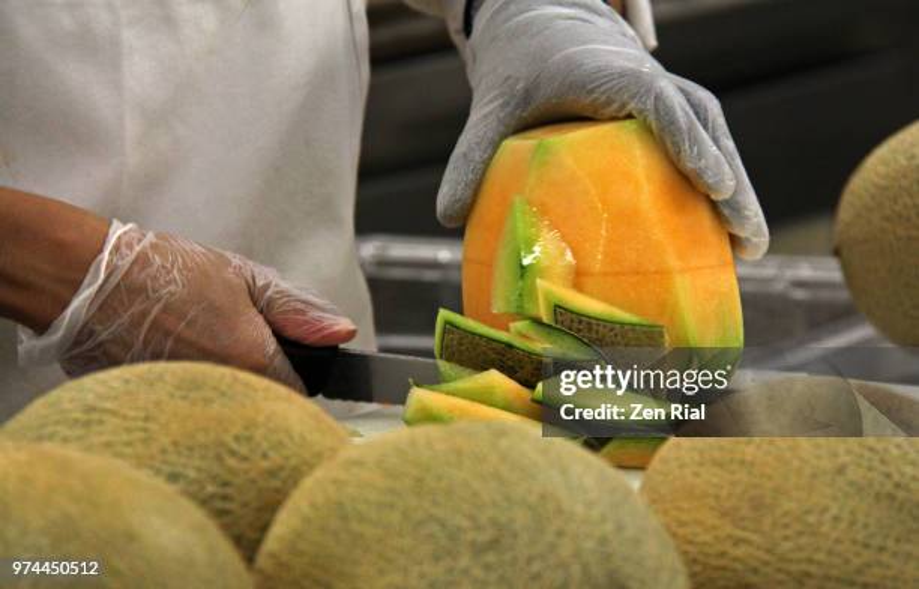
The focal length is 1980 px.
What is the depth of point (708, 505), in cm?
69.2
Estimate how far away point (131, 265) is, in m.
1.022
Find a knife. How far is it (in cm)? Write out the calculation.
Position in the image: (359, 373)
Endpoints: (290, 362), (439, 380)
Size in pixels = √((439 - 290)² + (380 - 362)²) = 150 px
Actual size ≈ 7.9 cm
Distance = focal length × actual size / size in pixels = 1980 × 7.9 / 150 = 104.3 cm
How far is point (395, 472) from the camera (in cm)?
62.7
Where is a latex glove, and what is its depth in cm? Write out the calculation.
Position in the image: (182, 311)
Endpoints: (23, 332), (353, 326)
Size in pixels = √((353 - 23)² + (332 - 326)²) = 330 px
Actual size ≈ 17.1 cm
Distance = focal length × actual size / size in pixels = 1980 × 17.1 / 330 = 102.6 cm
